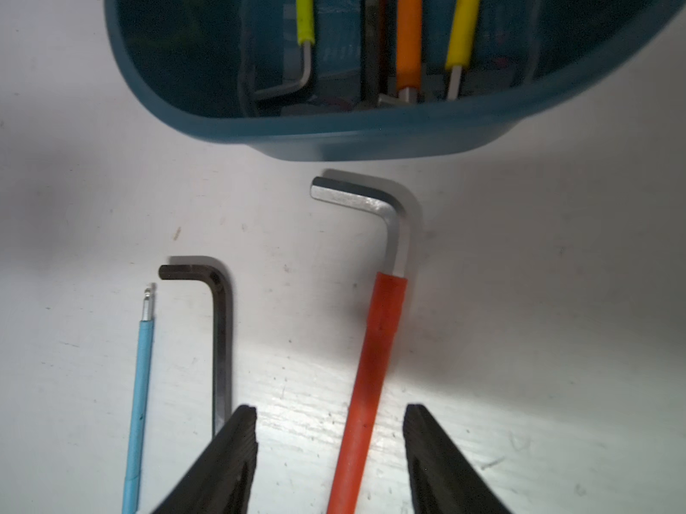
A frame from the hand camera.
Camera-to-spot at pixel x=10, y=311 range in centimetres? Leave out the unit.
18.4
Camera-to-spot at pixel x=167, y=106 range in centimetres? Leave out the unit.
8.6
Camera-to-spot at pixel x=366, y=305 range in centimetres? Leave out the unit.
13.8
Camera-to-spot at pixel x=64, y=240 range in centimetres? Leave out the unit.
17.5
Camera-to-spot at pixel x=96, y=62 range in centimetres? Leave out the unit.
17.1
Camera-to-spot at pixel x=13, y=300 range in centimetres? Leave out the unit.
18.3
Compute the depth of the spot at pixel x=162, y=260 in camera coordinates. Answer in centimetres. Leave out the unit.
16.1
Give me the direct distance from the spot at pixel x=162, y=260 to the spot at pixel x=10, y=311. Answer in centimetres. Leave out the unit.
12.9
